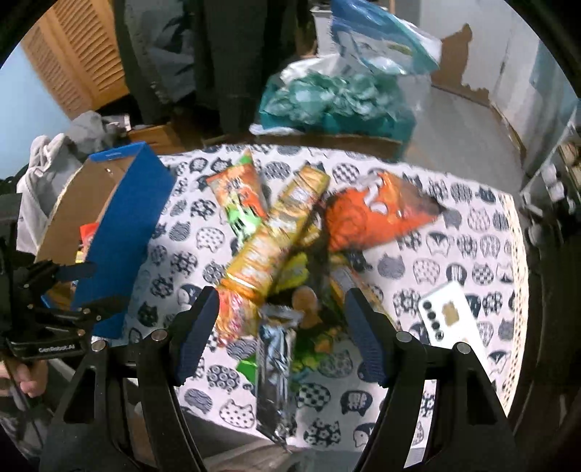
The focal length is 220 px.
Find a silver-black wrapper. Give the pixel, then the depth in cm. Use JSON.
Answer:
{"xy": [274, 366], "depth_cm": 16.3}

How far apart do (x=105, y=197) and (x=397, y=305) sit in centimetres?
62.2

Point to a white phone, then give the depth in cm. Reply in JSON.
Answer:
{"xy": [451, 320], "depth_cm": 21.2}

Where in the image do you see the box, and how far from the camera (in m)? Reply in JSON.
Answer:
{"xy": [123, 235], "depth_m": 0.276}

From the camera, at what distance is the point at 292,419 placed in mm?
184

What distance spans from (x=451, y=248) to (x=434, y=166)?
28.44 inches

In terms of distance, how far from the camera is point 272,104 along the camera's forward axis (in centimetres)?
42.2

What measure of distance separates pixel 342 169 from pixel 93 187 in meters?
0.527

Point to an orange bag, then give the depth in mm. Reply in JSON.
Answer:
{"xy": [374, 213], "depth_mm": 228}

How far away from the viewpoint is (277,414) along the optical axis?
0.148 m

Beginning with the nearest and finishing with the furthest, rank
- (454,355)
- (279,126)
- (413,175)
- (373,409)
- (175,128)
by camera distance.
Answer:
(454,355) < (373,409) < (413,175) < (279,126) < (175,128)

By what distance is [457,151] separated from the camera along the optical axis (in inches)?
30.72

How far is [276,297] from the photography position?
203 mm

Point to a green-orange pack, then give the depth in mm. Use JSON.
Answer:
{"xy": [239, 196], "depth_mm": 257}

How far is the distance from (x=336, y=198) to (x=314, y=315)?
0.144 m

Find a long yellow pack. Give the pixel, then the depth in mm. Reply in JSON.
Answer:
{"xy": [276, 235], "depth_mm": 223}

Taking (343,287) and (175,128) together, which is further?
(175,128)

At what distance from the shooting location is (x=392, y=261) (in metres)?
0.274

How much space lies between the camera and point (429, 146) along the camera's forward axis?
812 millimetres

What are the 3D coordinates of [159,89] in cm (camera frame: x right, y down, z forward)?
(-36.7, -44.2, 49.8)

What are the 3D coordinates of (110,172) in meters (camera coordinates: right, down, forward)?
(-0.389, -0.143, 0.389)

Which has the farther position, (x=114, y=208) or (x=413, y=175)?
(x=413, y=175)

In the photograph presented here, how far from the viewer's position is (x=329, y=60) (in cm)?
44.2
